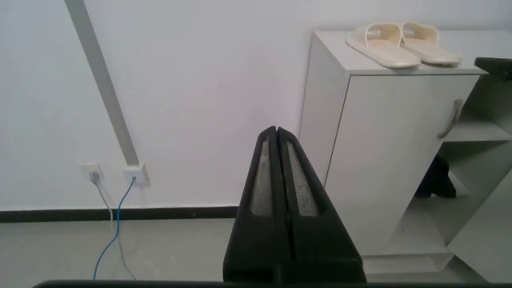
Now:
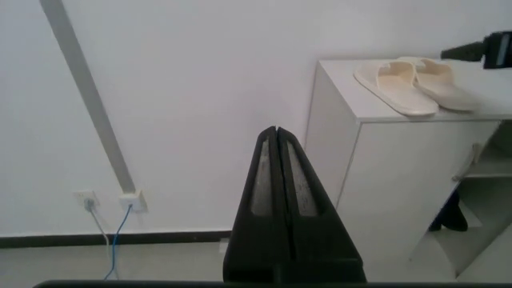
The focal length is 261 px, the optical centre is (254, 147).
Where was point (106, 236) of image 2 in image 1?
[110, 211]
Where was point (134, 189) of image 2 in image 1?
[138, 161]
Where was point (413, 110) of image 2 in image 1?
[397, 62]
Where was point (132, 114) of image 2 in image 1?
[137, 85]
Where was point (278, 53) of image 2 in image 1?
[275, 24]
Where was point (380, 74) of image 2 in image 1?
[369, 37]
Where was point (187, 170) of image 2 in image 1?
[189, 143]
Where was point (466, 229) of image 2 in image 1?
[454, 196]
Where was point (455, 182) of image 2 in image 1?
[440, 140]
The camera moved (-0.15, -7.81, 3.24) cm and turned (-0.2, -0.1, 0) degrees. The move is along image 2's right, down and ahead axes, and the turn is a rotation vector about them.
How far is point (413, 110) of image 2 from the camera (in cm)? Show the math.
Match in image 1: (397, 62)
Lens distortion: small
With the camera's turn undone = (397, 62) rotated by (0.2, 0.1, 0) degrees = (398, 61)
Parallax in y = 61 - 110 = -49 px
Pixels from centre = 61 - 147 = -86 px
Depth = (focal length * move down - pixels from centre * move ahead) / parallax = (261 * (-7.81) - (-86) * 3.24) / (-49) = (-2038.41 - (-278.64)) / (-49) = -1759.77 / (-49) = 35.9 cm
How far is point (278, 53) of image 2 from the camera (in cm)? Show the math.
Match in image 1: (275, 24)
Lens distortion: small
With the camera's turn undone = (275, 24) rotated by (0.2, 0.1, 0) degrees = (275, 23)
Parallax in y = 23 - 53 = -30 px
Pixels from centre = 23 - 147 = -124 px
Depth = (focal length * move down - pixels from centre * move ahead) / parallax = (261 * (-7.81) - (-124) * 3.24) / (-30) = (-2038.41 - (-401.76)) / (-30) = -1636.65 / (-30) = 54.6 cm
